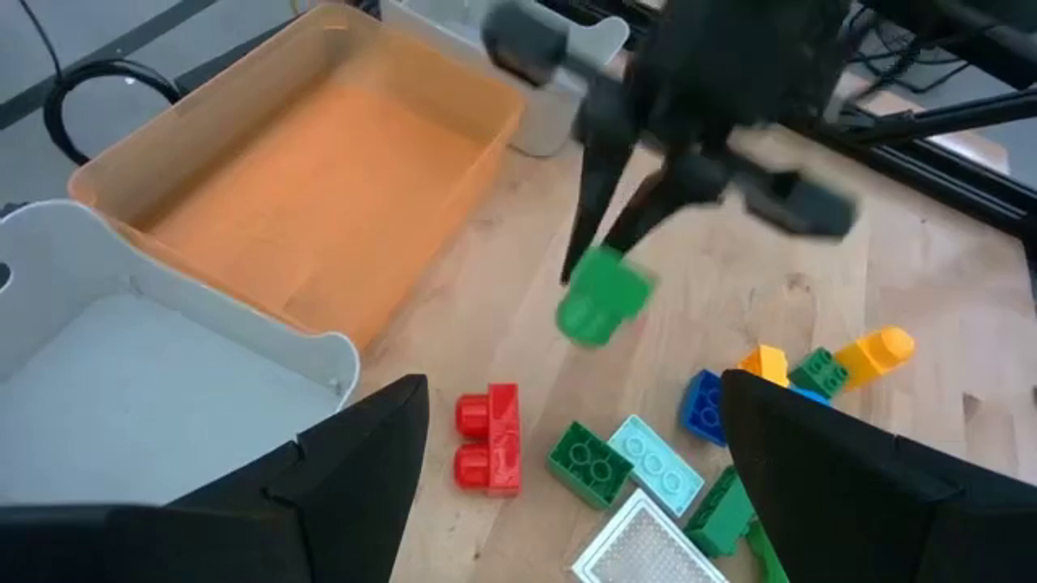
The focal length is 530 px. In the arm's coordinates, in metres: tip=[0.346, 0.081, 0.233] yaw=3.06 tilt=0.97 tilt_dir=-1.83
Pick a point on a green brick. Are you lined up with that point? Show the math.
Green brick: at (603, 298)
Going straight down, the gripper lands at: (443, 555)
Offset right in the image ≈ 0.050 m
Offset up in the image ≈ 0.090 m
Image right, in the arm's axes = (cos(yaw), sin(yaw)) = (cos(3.06), sin(3.06)) = (-0.997, 0.082)
Image up, in the arm's axes = (-sin(yaw), cos(yaw)) = (-0.082, -0.997)
Move = offset right × image right + offset up × image up = 0.050 × (-0.997, 0.082) + 0.090 × (-0.082, -0.997) = (-0.057, -0.086) m
New position = tip + move = (0.346, 0.081) + (-0.057, -0.086) = (0.289, -0.005) m
Length of the move = √((-0.057)² + (-0.086)²) = 0.103 m
Lined up (within 0.02 m)? 0.103 ≥ 0.02, so no
